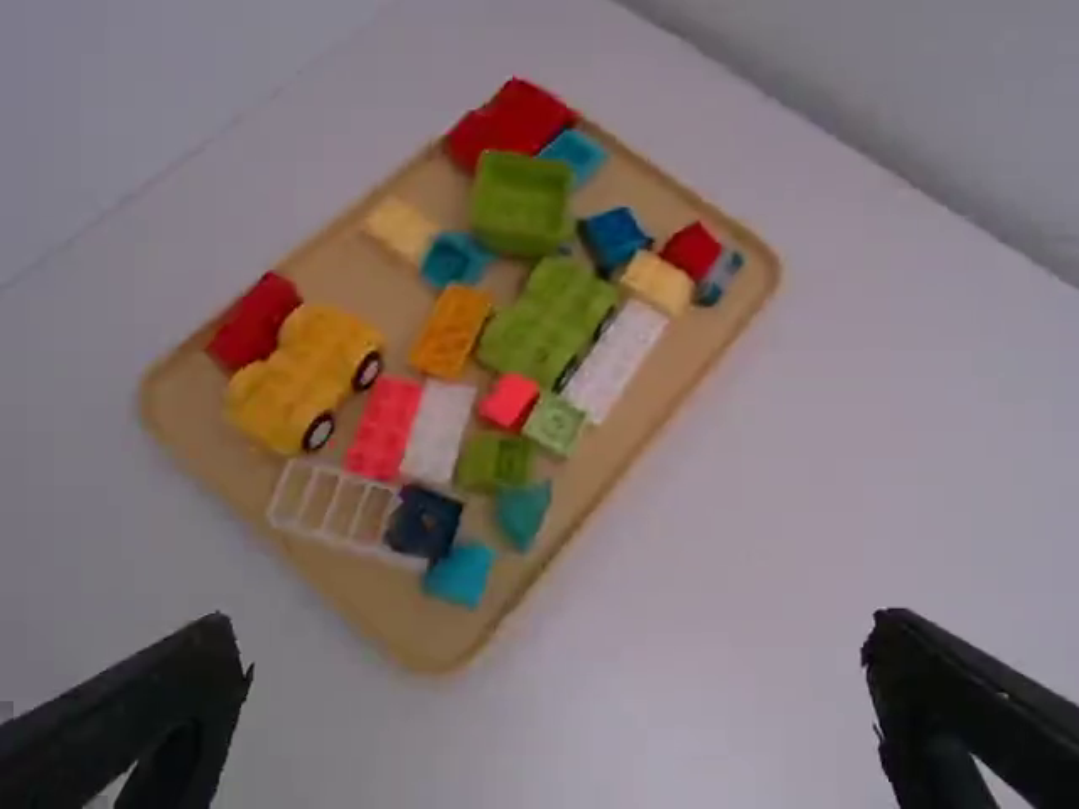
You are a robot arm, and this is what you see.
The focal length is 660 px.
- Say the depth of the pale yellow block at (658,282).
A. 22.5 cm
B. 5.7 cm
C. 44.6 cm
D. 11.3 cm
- C
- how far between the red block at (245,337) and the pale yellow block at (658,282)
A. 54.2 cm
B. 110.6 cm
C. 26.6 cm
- C
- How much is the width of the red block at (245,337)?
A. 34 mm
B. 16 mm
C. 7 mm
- A
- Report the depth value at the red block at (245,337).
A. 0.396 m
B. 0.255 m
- A
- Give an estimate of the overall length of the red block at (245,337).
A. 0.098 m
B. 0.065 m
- B
